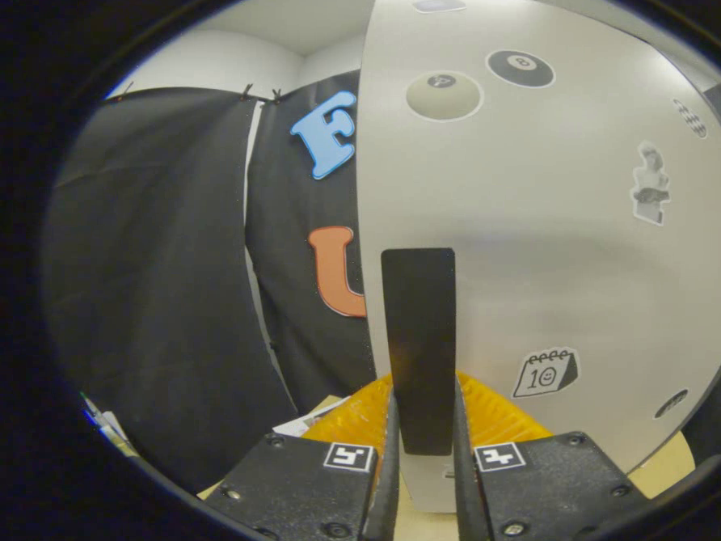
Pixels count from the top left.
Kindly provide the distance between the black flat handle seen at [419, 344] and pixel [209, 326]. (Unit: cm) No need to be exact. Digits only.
86
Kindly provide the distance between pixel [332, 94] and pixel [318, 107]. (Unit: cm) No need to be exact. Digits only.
8
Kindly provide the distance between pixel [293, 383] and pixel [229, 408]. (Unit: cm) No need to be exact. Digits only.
31
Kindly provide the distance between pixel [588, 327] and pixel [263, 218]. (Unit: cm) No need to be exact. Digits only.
98
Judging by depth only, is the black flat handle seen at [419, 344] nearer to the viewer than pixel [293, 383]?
Yes.
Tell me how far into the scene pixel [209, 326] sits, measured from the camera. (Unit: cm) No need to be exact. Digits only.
75
